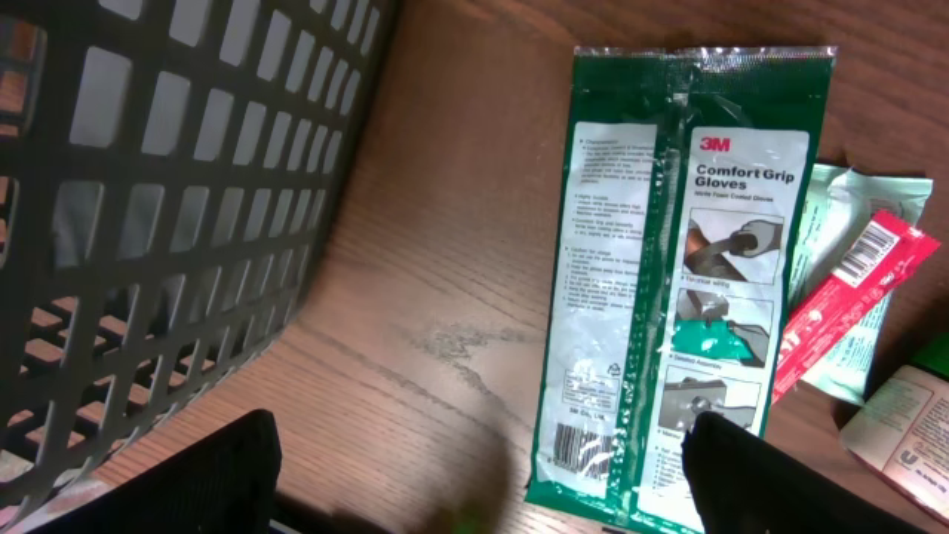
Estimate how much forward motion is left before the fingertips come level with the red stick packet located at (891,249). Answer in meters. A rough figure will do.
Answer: 0.15 m.
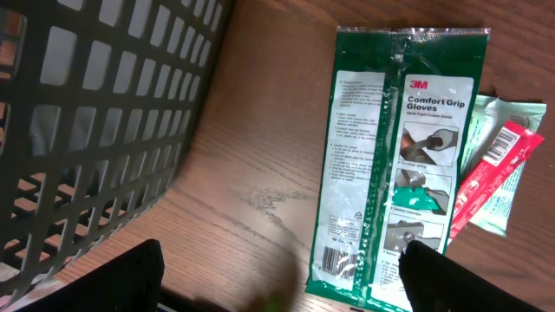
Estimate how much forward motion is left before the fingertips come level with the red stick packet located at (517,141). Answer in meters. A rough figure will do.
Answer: 0.15 m.
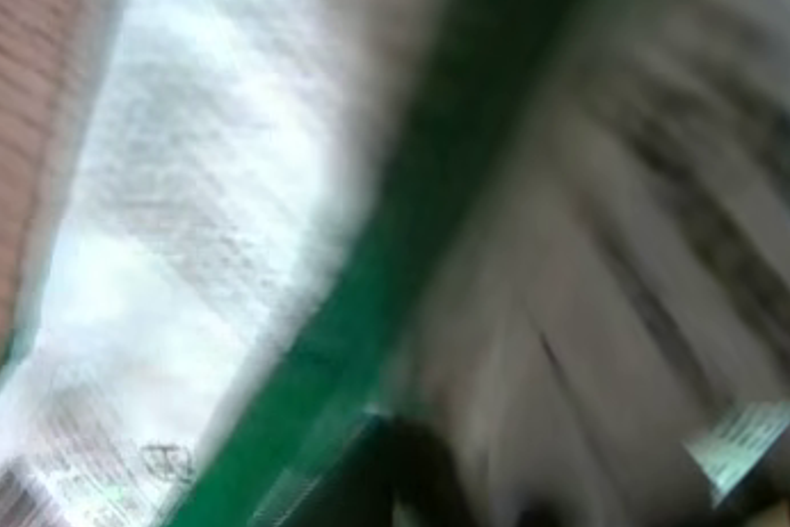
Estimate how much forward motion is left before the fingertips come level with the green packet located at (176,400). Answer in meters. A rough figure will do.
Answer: 0.06 m.
